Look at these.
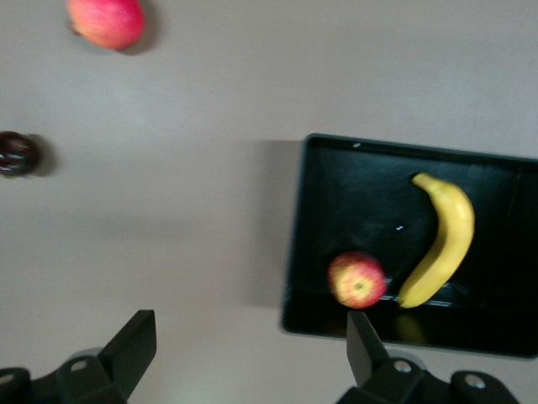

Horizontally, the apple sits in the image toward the right.
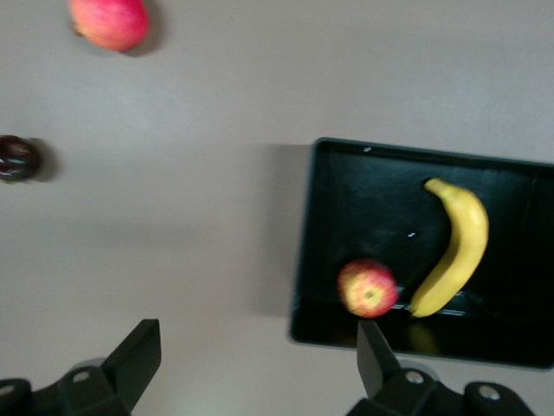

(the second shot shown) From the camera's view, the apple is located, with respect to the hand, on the right.
